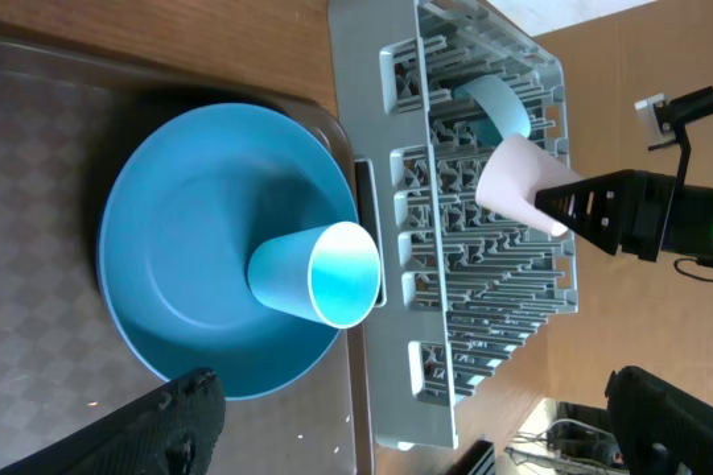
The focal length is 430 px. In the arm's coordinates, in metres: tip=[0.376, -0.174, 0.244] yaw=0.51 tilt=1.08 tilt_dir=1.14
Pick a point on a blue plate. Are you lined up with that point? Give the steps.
Blue plate: pixel (233, 182)
Going straight down, the gripper lands at: (30, 318)
Gap right in the picture ≈ 0.115 m
Gap up in the picture ≈ 0.096 m
Picture right, in the arm's axes = (cos(yaw), sin(yaw)) = (cos(0.51), sin(0.51)) = (0.873, 0.488)
Picture up, in the arm's axes = (-sin(yaw), cos(yaw)) = (-0.488, 0.873)
Move = gap right × picture right + gap up × picture up = 0.115 × (0.873, 0.488) + 0.096 × (-0.488, 0.873) = (0.054, 0.140) m
Target = tip + move = (0.376, -0.174) + (0.054, 0.140) = (0.430, -0.034) m
Length of the move = √(0.054² + 0.140²) = 0.150 m
Lined up (within 0.02 m)? 0.150 ≥ 0.02, so no
